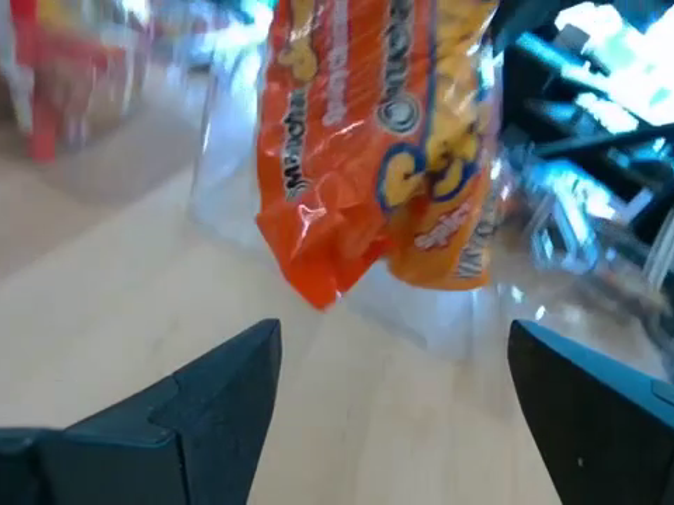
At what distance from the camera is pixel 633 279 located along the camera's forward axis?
477mm

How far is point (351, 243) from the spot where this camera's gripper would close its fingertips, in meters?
0.044

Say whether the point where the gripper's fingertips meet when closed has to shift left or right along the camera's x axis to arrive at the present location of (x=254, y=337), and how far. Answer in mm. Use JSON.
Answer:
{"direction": "left", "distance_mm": 30}

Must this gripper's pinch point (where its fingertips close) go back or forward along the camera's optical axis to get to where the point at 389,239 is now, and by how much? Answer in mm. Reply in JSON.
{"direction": "forward", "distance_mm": 42}

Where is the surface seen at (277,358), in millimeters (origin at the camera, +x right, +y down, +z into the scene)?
(-13, 24, 101)

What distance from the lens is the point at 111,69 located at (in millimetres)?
307

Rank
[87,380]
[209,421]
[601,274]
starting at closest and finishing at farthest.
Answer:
[209,421] < [87,380] < [601,274]

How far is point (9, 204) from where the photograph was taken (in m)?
0.253

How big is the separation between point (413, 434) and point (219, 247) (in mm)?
167

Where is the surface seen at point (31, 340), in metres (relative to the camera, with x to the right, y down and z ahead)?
(-0.134, 0.039, 0.201)

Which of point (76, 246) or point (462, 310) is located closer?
point (76, 246)

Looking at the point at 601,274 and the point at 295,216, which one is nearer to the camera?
the point at 295,216

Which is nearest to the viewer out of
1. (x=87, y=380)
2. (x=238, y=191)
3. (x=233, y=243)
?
(x=87, y=380)

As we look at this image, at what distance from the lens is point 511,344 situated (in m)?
0.104

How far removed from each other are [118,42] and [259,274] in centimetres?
18.2

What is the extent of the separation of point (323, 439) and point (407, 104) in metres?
0.165

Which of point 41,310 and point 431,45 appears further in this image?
point 41,310

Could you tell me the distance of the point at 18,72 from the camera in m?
0.255

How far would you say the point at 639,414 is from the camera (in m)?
0.062

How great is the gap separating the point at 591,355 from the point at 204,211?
0.285 m

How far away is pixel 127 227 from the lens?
0.916 feet

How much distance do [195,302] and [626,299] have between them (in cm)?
44.1

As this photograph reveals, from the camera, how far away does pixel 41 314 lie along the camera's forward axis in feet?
0.696

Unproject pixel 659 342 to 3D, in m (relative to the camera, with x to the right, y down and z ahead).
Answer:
(0.354, 0.099, 0.482)

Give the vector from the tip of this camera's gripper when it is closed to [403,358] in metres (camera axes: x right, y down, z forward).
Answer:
(0.031, 0.050, 0.188)

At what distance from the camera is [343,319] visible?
0.301m

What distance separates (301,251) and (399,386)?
0.539ft
